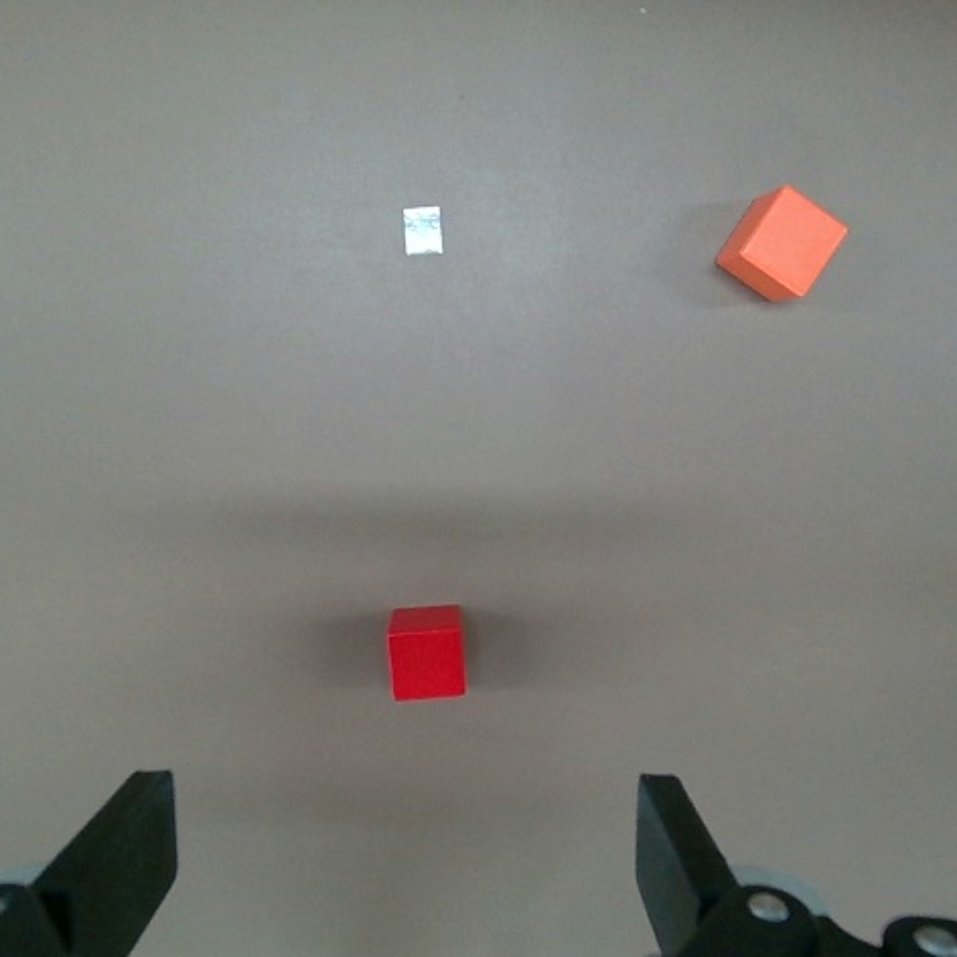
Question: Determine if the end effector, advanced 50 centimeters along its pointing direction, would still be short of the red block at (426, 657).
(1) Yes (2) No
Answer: 2

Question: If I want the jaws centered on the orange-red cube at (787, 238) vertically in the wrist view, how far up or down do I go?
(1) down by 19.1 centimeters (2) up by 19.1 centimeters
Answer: 2

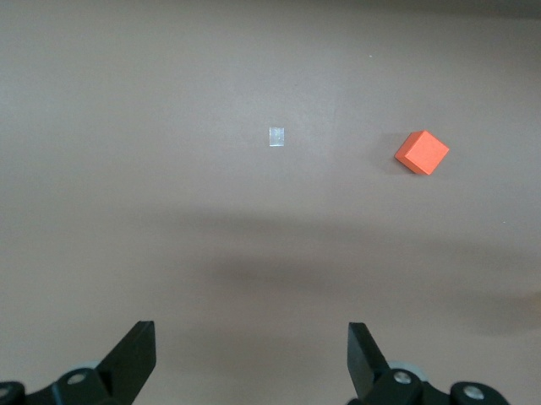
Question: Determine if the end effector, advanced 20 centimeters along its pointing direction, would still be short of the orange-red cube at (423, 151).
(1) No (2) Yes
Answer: 2

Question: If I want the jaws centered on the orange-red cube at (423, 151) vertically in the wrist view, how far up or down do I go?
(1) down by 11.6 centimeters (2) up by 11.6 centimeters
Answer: 2

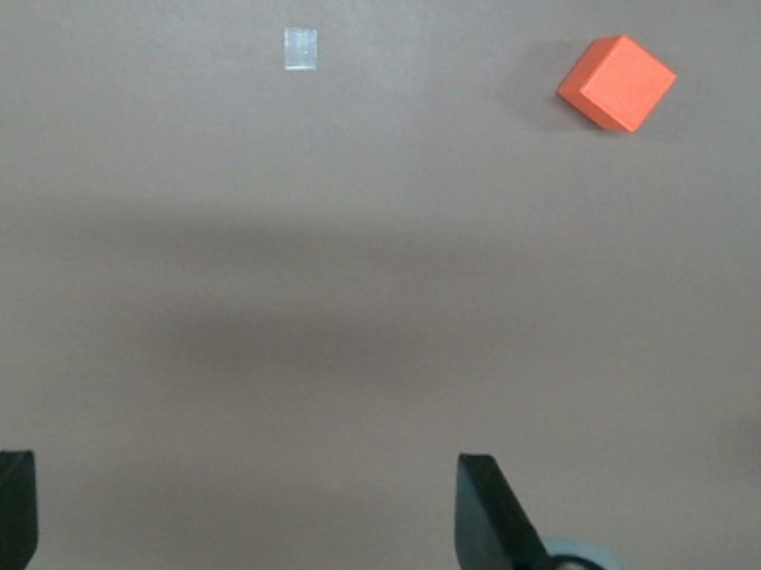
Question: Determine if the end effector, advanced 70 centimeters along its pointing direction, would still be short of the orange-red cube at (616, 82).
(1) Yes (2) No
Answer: 2

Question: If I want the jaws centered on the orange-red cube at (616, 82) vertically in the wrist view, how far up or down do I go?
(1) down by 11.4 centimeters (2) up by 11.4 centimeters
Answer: 2

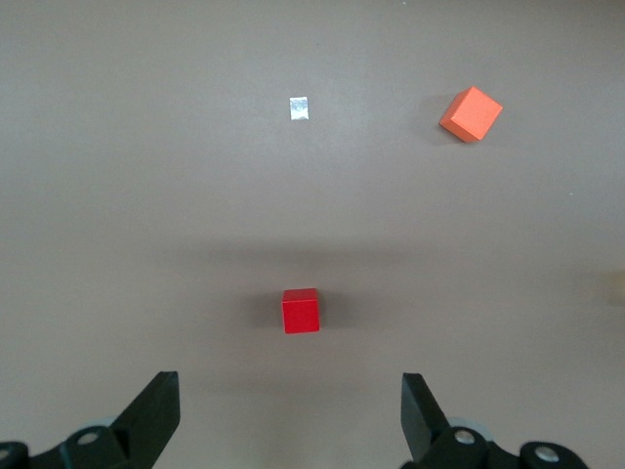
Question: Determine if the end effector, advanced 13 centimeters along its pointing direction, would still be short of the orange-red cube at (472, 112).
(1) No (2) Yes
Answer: 2

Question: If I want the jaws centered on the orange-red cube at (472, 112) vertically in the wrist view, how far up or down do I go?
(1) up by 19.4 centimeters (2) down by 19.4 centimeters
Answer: 1

